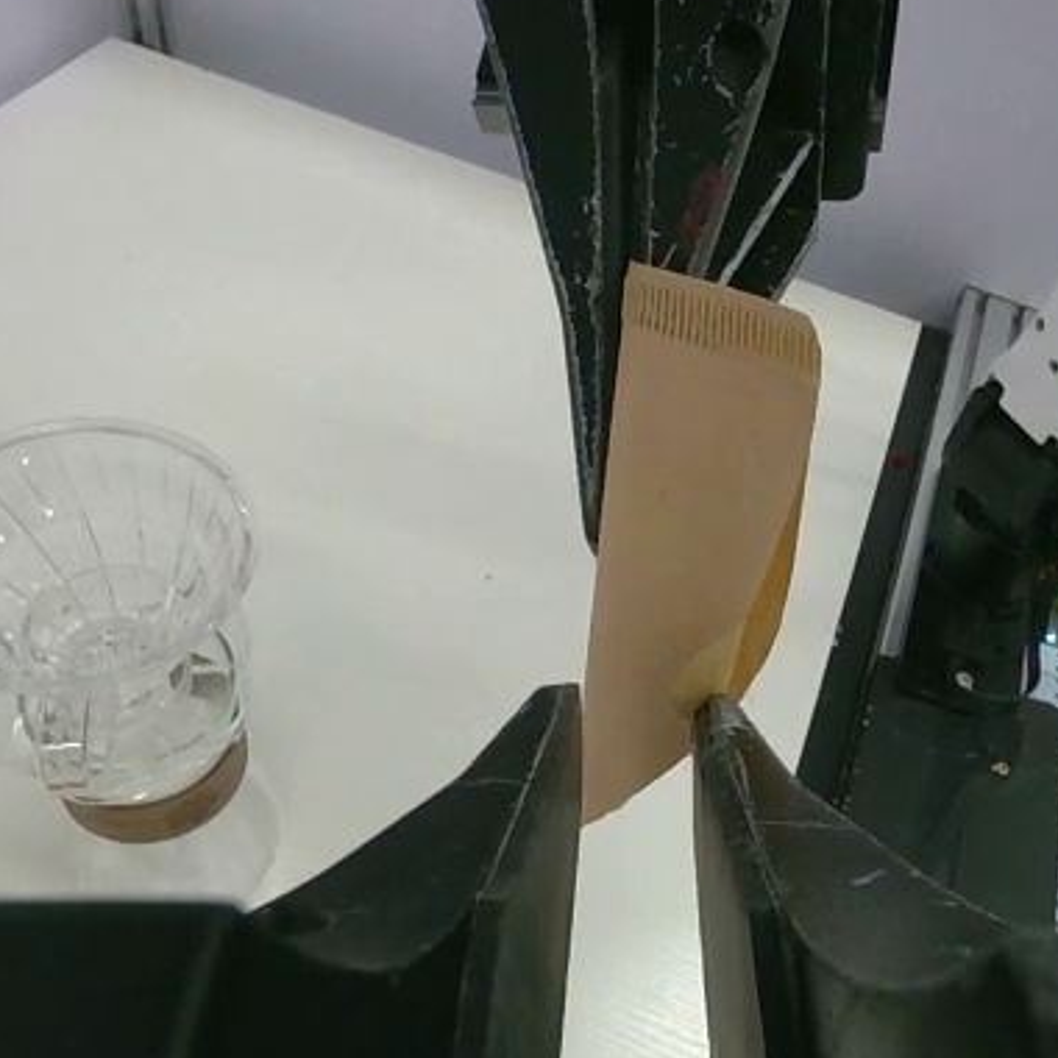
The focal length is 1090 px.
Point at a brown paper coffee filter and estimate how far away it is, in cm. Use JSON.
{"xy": [716, 368], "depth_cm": 14.1}
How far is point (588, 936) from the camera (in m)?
0.497
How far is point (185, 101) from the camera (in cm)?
85.7
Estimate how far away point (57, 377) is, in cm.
65.3
